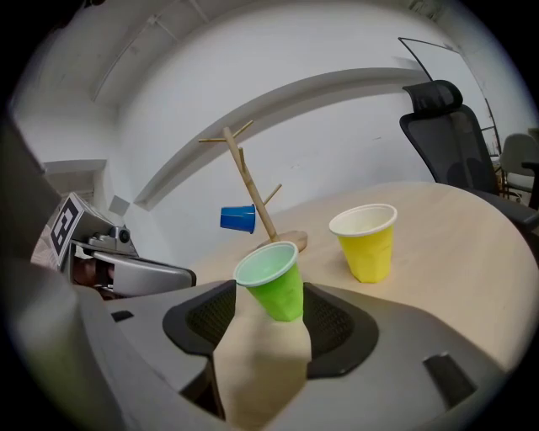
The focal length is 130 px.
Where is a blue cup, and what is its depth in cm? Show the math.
Pixel: (234, 217)
Opposite edges: (220, 216), (255, 219)
Apparent span = √((255 - 220)² + (219 - 216)²) = 35 px
Actual span ≈ 7.7 cm
Distance from the camera = focal length · actual span / apparent span = 130 · 7.7 / 35 = 28.6 cm
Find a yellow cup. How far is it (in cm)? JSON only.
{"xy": [373, 263], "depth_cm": 10.7}
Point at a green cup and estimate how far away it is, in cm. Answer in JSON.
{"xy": [266, 280], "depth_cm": 9.8}
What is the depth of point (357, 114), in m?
0.65
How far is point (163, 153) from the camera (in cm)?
78.8
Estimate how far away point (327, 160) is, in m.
0.77
